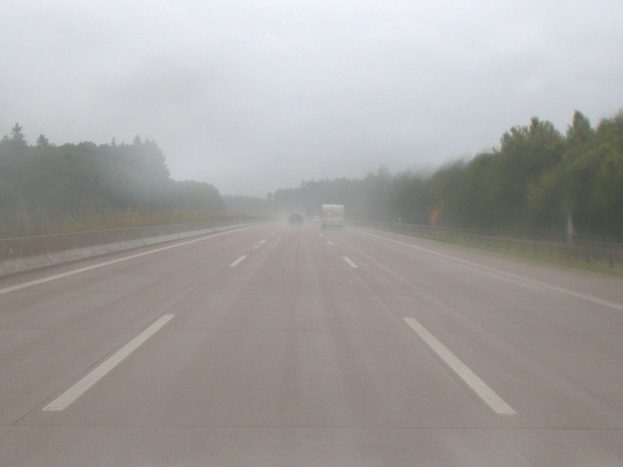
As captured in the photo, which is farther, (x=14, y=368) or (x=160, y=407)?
(x=14, y=368)

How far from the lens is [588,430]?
20.1 ft

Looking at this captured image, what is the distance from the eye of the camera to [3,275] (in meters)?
18.9

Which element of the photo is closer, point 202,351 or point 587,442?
point 587,442

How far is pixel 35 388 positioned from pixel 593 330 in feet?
23.3

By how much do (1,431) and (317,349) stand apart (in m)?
4.19

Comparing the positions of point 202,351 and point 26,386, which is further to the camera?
point 202,351

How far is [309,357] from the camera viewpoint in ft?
29.9

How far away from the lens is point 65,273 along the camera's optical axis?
20.3 meters

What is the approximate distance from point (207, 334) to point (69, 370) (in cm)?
269

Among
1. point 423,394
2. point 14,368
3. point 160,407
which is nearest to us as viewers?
point 160,407

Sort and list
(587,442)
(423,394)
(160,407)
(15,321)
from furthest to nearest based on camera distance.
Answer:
1. (15,321)
2. (423,394)
3. (160,407)
4. (587,442)

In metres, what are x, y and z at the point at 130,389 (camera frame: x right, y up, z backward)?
(-1.54, -1.27, -7.40)

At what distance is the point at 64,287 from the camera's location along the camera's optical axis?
55.5ft

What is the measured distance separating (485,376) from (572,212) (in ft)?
70.5

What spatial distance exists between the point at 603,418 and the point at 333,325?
5.59m

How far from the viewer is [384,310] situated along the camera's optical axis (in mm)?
13486

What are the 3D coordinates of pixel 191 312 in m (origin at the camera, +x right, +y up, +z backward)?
(-1.77, -1.12, -12.80)

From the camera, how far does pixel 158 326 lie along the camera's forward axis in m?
11.4

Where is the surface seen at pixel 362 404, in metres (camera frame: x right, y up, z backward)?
(0.40, -1.29, -6.83)

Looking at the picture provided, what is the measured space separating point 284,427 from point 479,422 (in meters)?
1.46

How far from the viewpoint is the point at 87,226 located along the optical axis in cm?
2974

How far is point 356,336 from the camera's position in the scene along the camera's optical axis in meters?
10.8
